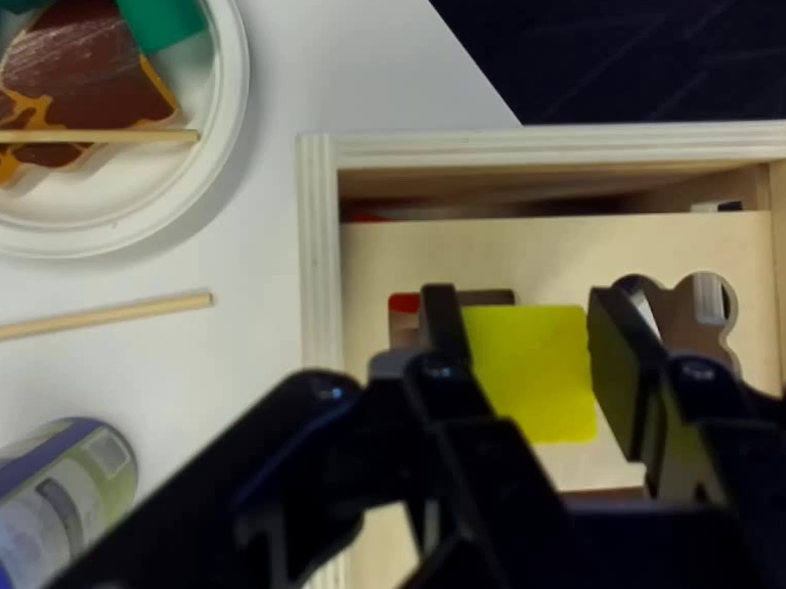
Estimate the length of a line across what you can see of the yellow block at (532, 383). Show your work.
Real size ≈ 3.2 cm
Edge pixels: (523, 306), (540, 445)
Size in the image = sqrt((540 - 523)^2 + (445 - 306)^2) = 140 px
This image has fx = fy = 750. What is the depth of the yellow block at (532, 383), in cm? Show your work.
Distance from the camera = focal length * real size / size in the image = 750 * 3.2 / 140 = 17.1 cm
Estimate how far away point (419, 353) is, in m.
0.14
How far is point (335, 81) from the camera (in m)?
0.33
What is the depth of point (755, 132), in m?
0.19
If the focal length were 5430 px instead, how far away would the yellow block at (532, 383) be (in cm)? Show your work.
Distance from the camera = focal length * real size / size in the image = 5430 * 3.2 / 140 = 124.1 cm
